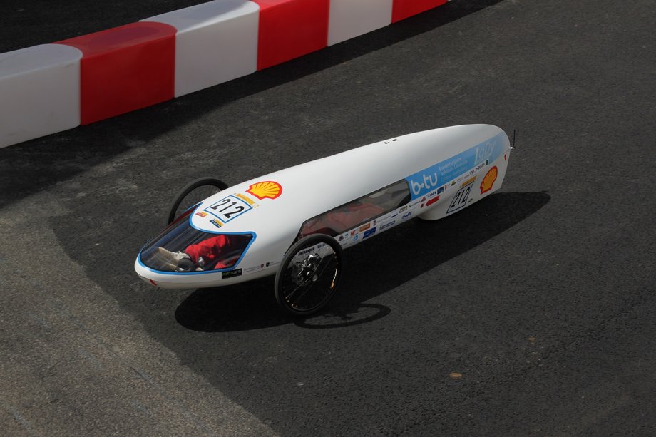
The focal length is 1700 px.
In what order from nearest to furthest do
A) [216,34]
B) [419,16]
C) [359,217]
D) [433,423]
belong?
[433,423], [359,217], [216,34], [419,16]

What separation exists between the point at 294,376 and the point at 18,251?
11.6 ft

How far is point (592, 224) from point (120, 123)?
224 inches

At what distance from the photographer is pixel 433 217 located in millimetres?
14940

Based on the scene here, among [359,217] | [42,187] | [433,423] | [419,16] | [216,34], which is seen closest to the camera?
[433,423]

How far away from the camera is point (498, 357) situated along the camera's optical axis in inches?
474

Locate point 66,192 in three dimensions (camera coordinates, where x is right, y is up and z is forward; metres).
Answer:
(-2.44, 0.25, 15.88)

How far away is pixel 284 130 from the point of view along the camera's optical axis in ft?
58.9

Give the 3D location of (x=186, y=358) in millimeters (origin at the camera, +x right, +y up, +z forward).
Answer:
(-1001, -993, 12031)

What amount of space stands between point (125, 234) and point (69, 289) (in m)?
1.41

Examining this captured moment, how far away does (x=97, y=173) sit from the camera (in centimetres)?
1643

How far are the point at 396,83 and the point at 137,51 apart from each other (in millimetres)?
3282

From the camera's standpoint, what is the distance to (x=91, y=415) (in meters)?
11.1

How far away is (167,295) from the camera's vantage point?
1330 centimetres

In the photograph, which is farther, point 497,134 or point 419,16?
point 419,16

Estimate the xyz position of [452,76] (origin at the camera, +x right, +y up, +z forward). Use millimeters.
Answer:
(1458, 1663, 19946)

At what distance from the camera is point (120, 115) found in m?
18.4

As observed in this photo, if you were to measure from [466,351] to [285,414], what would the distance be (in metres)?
1.68

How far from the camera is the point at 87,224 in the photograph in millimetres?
14963

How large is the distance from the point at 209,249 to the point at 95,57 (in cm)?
568

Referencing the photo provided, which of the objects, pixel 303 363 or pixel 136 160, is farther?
pixel 136 160

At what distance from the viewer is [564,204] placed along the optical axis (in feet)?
50.7
